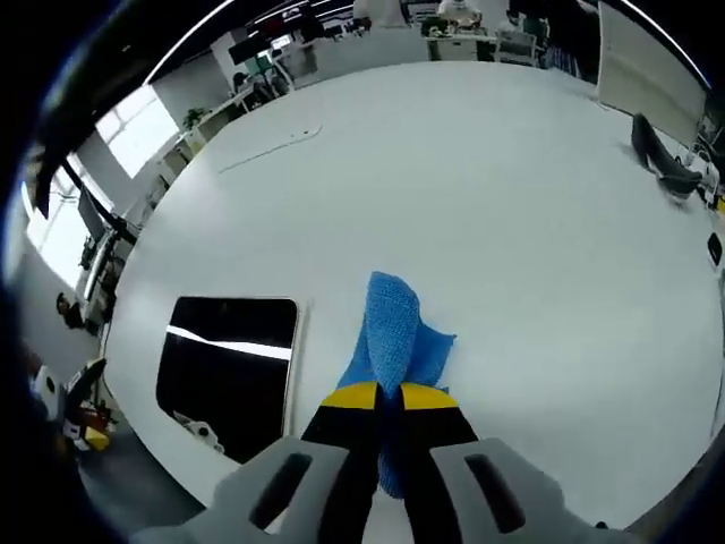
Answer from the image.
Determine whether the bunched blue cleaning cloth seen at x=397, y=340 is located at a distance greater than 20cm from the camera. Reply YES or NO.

NO

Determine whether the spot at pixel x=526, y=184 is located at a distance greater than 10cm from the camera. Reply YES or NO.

YES

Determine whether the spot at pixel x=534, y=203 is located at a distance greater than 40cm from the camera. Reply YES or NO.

NO

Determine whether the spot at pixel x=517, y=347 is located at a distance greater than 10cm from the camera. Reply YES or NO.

YES

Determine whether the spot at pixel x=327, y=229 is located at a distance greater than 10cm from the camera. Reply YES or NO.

YES

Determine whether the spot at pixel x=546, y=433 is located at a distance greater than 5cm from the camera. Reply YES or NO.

YES

